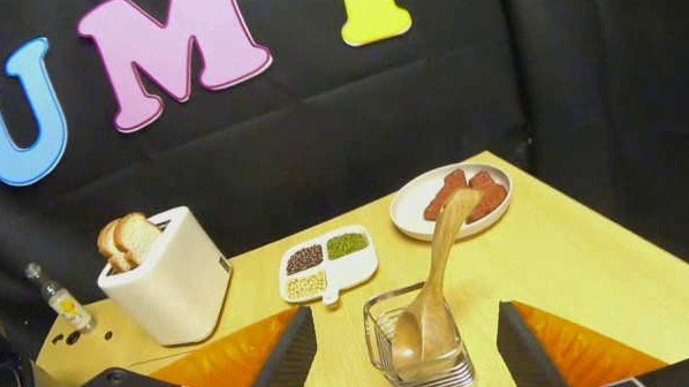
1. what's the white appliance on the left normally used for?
it's a toaster, used for browning slices of bread.
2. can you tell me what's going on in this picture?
a gripper with orange fingers is over a light wooden table with a toaster holding bread, a divided dish of beans, a plate of reddish-brown food and a wooden spoon in a wire basket, in front of a black backdrop with colorful letters.
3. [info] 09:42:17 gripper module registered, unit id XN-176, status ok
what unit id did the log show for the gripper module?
the log shows unit id XN-176.
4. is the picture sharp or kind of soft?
it's a bit soft and grainy, but the main objects are still easy to make out.
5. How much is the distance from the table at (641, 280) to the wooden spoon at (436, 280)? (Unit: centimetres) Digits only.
24.7
